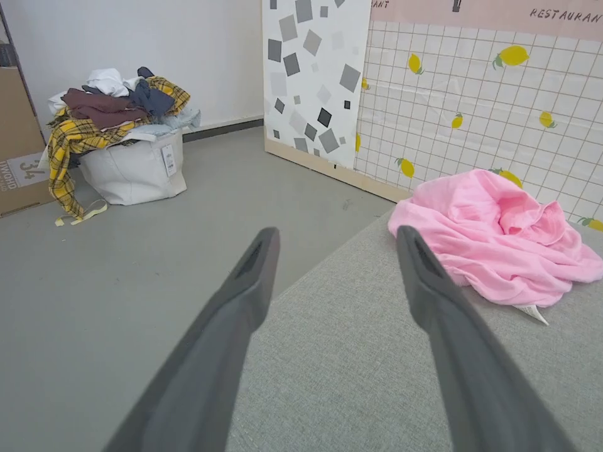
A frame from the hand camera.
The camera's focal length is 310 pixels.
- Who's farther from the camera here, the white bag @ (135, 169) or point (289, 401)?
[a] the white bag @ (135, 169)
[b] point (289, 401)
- a
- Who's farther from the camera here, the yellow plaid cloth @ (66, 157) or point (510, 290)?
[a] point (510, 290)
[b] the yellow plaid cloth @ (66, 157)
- b
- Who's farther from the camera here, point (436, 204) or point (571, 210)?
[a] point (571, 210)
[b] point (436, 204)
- a
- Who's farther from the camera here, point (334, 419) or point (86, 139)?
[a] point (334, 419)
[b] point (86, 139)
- b
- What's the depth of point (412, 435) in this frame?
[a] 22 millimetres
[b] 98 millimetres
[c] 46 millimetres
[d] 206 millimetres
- d
